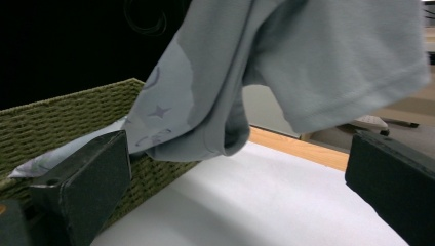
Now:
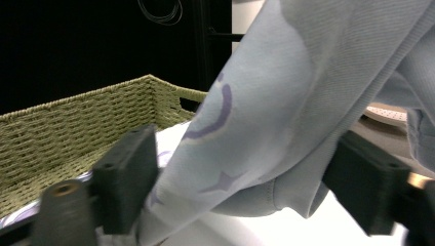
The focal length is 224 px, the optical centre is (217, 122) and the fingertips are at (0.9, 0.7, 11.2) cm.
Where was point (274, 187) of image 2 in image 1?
[204, 133]
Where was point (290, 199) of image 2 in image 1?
[214, 142]
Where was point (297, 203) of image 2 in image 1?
[217, 142]
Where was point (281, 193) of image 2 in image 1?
[208, 138]
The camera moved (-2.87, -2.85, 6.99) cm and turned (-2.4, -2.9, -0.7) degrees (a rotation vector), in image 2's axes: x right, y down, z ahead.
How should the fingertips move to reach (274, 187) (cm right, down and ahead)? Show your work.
In image 1: (204, 133)
Lens distortion: small
Without the rotation = (204, 133) rotated by (2.4, 2.9, 0.7) degrees = (215, 124)
Parallax in y = 124 - 187 = -63 px
Pixels from centre = 124 - 122 = 2 px
Depth = (focal length * move down - pixels from centre * move ahead) / parallax = (224 * (-2.85) - 2 * 6.99) / (-63) = (-638.4 - 13.98) / (-63) = -652.38 / (-63) = 10.4 cm
Right of the camera = (x - centre x) * depth / focal length = (274 - 217) * 10.4 / 224 = 2.6 cm
Down from the camera = (y - centre y) * depth / focal length = (187 - 122) * 10.4 / 224 = 3.0 cm
From the fingertips = (right, down, depth) - fingertips = (2.6, 3.0, 10.4) - (0.9, 0.7, 11.2) = (1.7, 2.3, -0.8) cm
Between the fingers? no
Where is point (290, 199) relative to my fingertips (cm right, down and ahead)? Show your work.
In image 1: (214, 142)
Lens distortion: small
Without the rotation = (214, 142) rotated by (2.4, 2.9, 0.7) degrees = (225, 133)
Parallax in y = 133 - 199 = -66 px
Pixels from centre = 133 - 122 = 11 px
Depth = (focal length * move down - pixels from centre * move ahead) / parallax = (224 * (-2.85) - 11 * 6.99) / (-66) = (-638.4 - 76.89) / (-66) = -715.29 / (-66) = 10.8 cm
Right of the camera = (x - centre x) * depth / focal length = (290 - 217) * 10.8 / 224 = 3.5 cm
Down from the camera = (y - centre y) * depth / focal length = (199 - 122) * 10.8 / 224 = 3.7 cm
From the fingertips = (right, down, depth) - fingertips = (3.5, 3.7, 10.8) - (0.9, 0.7, 11.2) = (2.6, 3.0, -0.4) cm
Between the fingers? no
